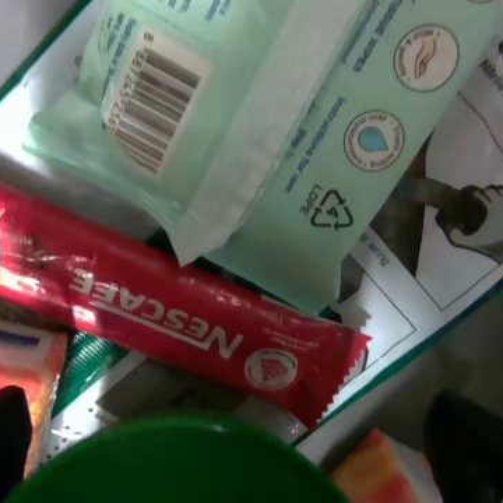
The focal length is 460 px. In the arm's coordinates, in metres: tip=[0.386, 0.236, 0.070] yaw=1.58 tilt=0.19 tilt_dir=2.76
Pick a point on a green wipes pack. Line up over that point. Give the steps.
Green wipes pack: at (249, 126)
Going straight down, the gripper lands at: (212, 344)
Offset right in the picture ≈ 0.008 m
Offset up in the picture ≈ 0.058 m
Picture right, in the arm's axes = (cos(yaw), sin(yaw)) = (cos(1.58), sin(1.58)) = (-0.009, 1.000)
Picture up, in the arm's axes = (-sin(yaw), cos(yaw)) = (-1.000, -0.009)
Move = offset right × picture right + offset up × picture up = 0.008 × (-0.009, 1.000) + 0.058 × (-1.000, -0.009) = (-0.058, 0.007) m
Goal = tip + move = (0.386, 0.236) + (-0.058, 0.007) = (0.328, 0.243) m
Distance to move = √((-0.058)² + 0.007²) = 0.058 m
Lined up already (within 0.02 m)? 0.058 ≥ 0.02, so no
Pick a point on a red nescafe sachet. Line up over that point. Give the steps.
Red nescafe sachet: at (94, 285)
Going straight down, the gripper lands at: (212, 344)
Offset right in the picture ≈ -0.031 m
Offset up in the picture ≈ 0.018 m
Picture right, in the arm's axes = (cos(yaw), sin(yaw)) = (cos(1.58), sin(1.58)) = (-0.009, 1.000)
Picture up, in the arm's axes = (-sin(yaw), cos(yaw)) = (-1.000, -0.009)
Move = offset right × picture right + offset up × picture up = -0.031 × (-0.009, 1.000) + 0.018 × (-1.000, -0.009) = (-0.018, -0.031) m
Goal = tip + move = (0.386, 0.236) + (-0.018, -0.031) = (0.368, 0.205) m
Distance to move = √((-0.018)² + (-0.031)²) = 0.036 m
Lined up already (within 0.02 m)? 0.036 ≥ 0.02, so no
